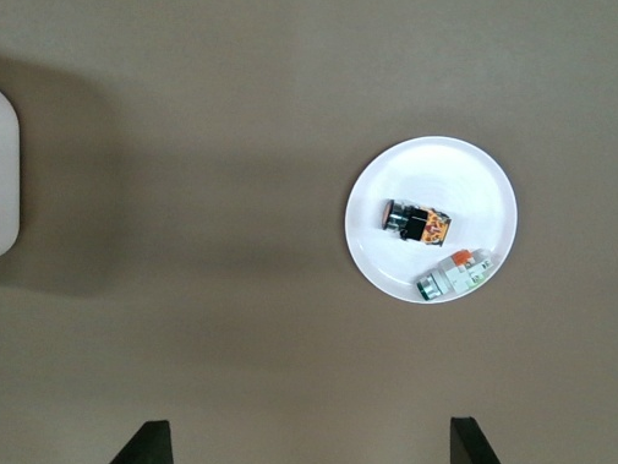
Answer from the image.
- the spot at pixel <42, 340> depth (from camera): 60.1 centimeters
- range the spot at pixel <48, 252> to the spot at pixel <32, 121>: 14.8 centimeters
- the spot at pixel <32, 121> distance to camera: 53.7 centimeters
- depth reading for the spot at pixel <118, 99>: 52.3 centimeters
- the spot at pixel <70, 310> z-depth: 58.7 centimeters
- the spot at pixel <394, 96> distance from viewpoint: 49.4 centimeters
- the spot at pixel <48, 252> depth value: 57.2 centimeters
- camera-to-spot at pixel <381, 360> distance: 56.6 centimeters
